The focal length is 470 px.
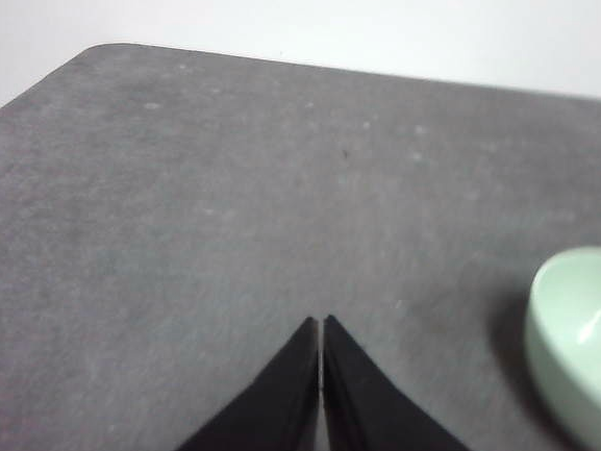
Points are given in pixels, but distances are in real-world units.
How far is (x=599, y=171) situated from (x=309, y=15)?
1.408ft

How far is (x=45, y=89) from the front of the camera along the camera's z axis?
1.792 feet

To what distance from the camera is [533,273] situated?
0.352 metres

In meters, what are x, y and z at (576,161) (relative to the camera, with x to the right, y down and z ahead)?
(0.315, -0.073, 0.529)

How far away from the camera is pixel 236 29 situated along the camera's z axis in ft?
2.246

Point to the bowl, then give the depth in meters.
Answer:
[594, 347], 0.285 meters

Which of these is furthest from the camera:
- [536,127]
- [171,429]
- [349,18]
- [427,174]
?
[349,18]

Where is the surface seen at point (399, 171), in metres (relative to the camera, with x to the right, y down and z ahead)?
(0.098, -0.054, 0.465)

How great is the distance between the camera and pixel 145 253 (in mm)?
329

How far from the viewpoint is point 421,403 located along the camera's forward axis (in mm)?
250

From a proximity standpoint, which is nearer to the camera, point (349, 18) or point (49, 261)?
point (49, 261)

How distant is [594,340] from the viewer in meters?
0.287

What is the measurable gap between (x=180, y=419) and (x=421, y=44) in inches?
24.81

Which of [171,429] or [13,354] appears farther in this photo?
[13,354]

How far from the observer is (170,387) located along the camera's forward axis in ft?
0.810

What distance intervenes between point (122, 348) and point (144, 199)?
15.0 centimetres

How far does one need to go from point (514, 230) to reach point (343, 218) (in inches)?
5.80

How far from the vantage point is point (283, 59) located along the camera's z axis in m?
0.709
